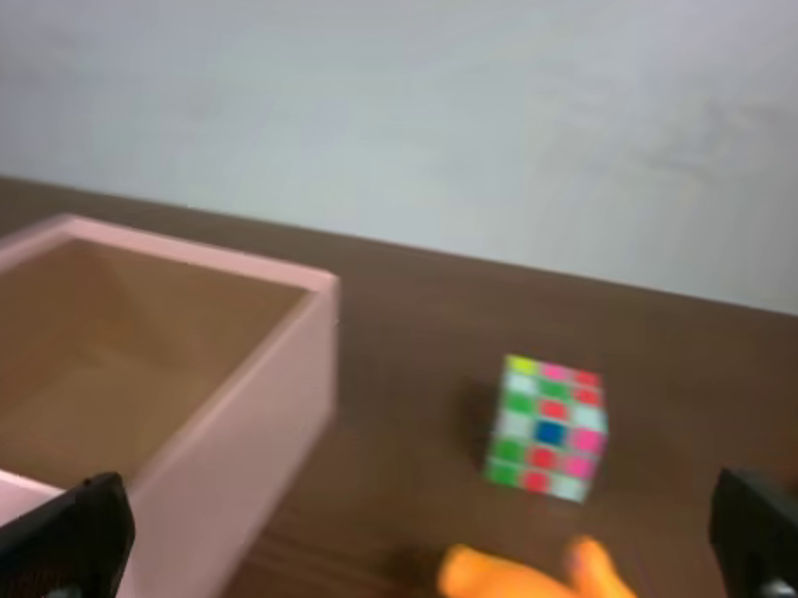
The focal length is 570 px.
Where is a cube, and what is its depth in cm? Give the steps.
Location: (549, 428)
Edges: (535, 492), (563, 367)
Size in the image = √((563 − 535)² + (492 − 367)²) = 128 px
Physical size ≈ 7.6 cm
Distance from the camera = focal length × physical size / size in the image = 570 × 7.6 / 128 = 33.8 cm
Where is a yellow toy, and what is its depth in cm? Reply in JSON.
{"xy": [488, 586], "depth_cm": 21.7}
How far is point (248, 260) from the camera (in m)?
0.346
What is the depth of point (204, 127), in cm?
63.2
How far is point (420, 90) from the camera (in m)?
0.568
